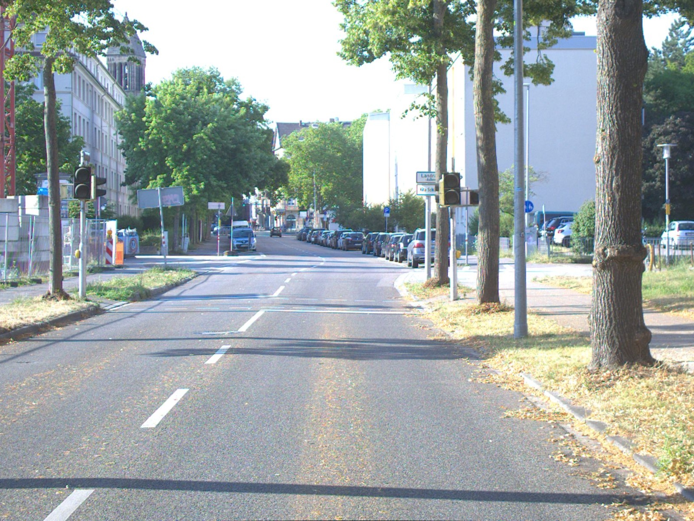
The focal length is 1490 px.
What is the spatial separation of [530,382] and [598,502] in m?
7.06

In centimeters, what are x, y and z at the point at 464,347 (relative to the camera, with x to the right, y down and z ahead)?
(166, 122, 2094)

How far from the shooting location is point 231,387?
14.8 m

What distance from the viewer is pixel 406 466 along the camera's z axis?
1004 centimetres

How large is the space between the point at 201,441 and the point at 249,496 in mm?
2437

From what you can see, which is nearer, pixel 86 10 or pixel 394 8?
pixel 86 10

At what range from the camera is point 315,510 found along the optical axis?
827 cm

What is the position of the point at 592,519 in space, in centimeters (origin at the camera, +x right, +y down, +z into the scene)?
(135, 142, 819)

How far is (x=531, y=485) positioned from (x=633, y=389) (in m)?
4.51

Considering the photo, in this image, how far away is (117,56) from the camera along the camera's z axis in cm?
2958

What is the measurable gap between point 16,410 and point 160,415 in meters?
1.54

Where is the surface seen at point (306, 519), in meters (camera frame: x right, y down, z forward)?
(-0.22, 1.39, 8.05)

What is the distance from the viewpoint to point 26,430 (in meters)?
11.8

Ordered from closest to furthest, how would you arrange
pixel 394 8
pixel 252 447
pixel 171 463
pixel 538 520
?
pixel 538 520 → pixel 171 463 → pixel 252 447 → pixel 394 8

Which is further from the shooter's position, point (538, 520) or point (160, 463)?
point (160, 463)

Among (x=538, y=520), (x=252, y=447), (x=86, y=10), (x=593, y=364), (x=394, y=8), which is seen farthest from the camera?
(x=394, y=8)

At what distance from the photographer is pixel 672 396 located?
1329 centimetres

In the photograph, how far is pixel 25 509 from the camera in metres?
8.25

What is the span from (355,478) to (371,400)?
446 centimetres

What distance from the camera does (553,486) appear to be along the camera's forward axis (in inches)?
372

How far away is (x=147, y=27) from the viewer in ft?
91.9

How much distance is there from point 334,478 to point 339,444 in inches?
62.1

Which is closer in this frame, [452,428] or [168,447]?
[168,447]
